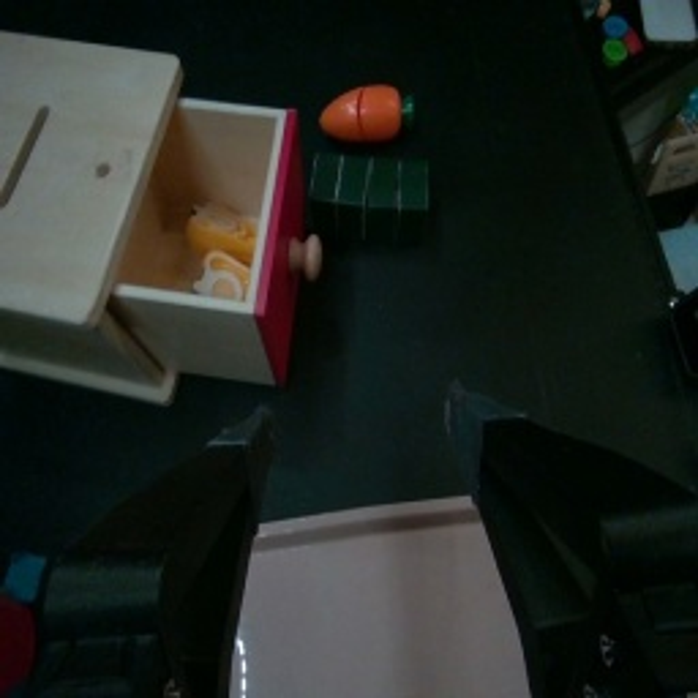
Operator: What's the depth to the orange toy carrot at (366, 115)? Tell me briefly.
Robot: Looks like 13.7 inches.
Operator: Check whether the distance from the camera to the spot at (197, 404) exceeds 6 inches. True or false?
Robot: True
Operator: At what distance from the camera does the spot at (451, 661) appear? Tell me briefly.
Robot: Somewhere near 10.0 inches.
Operator: How long would a straight line from the orange toy carrot at (366, 115) to the small wooden knob at (309, 254) be? Tell me briefly.
Robot: approx 5.2 inches
Operator: Distance, the pink slab at (372, 606) to the cream-topped box at (77, 197)? Answer in a sentence.
Robot: My estimate is 9.8 inches.
